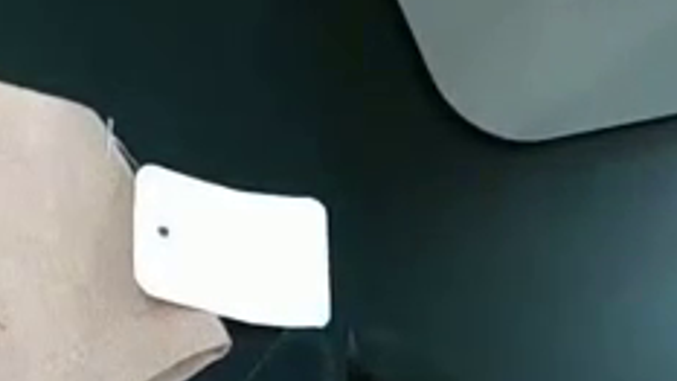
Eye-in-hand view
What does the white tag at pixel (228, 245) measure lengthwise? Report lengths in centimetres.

4.8

